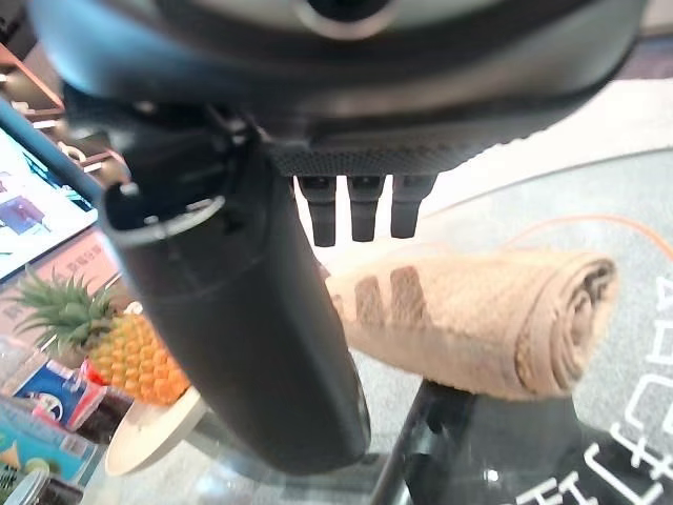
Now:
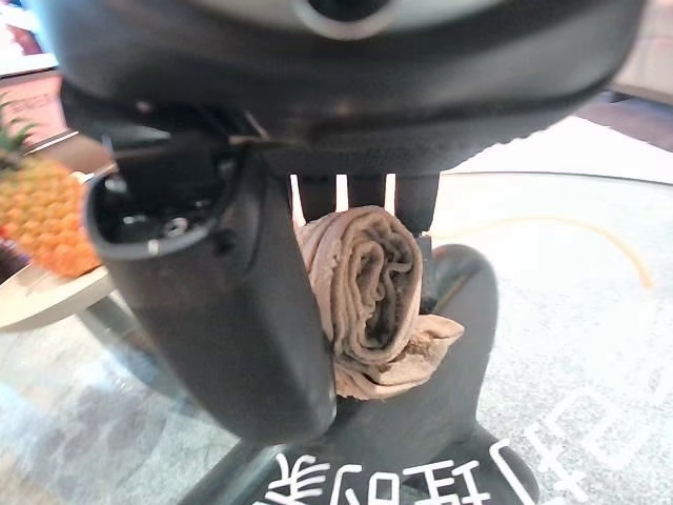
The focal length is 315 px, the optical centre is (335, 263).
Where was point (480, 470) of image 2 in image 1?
[581, 481]
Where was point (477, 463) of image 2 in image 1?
[577, 474]
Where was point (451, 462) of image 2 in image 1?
[549, 484]
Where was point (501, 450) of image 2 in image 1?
[595, 457]
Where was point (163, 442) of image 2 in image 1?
out of view
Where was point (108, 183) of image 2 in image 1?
on the gripper
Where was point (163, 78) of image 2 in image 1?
on the gripper
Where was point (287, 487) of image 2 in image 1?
out of view
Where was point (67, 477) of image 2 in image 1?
out of view
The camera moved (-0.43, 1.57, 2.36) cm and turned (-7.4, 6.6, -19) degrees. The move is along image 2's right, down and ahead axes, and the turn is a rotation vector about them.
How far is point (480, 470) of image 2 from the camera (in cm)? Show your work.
Match in image 1: (581, 481)
Lens distortion: small
Corrected for the turn = (581, 481) rotated by (7.4, -6.6, 19) degrees = (447, 466)
Shift in x = 447 − 480 = -33 px
Pixels from centre = 447 − 335 = 112 px
Depth = (focal length × move right − pixels from centre × move ahead) ÷ shift = (315 × (-0.43) − 112 × 2.36) ÷ (-33) = (-135.45 − 264.32) ÷ (-33) = -399.77 ÷ (-33) = 12.1 cm
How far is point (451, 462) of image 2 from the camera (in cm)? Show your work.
Match in image 1: (549, 484)
Lens distortion: small
Corrected for the turn = (549, 484) rotated by (7.4, -6.6, 19) degrees = (421, 462)
Shift in x = 421 − 451 = -30 px
Pixels from centre = 421 − 335 = 86 px
Depth = (focal length × move right − pixels from centre × move ahead) ÷ shift = (315 × (-0.43) − 86 × 2.36) ÷ (-30) = (-135.45 − 202.96) ÷ (-30) = -338.41 ÷ (-30) = 11.3 cm
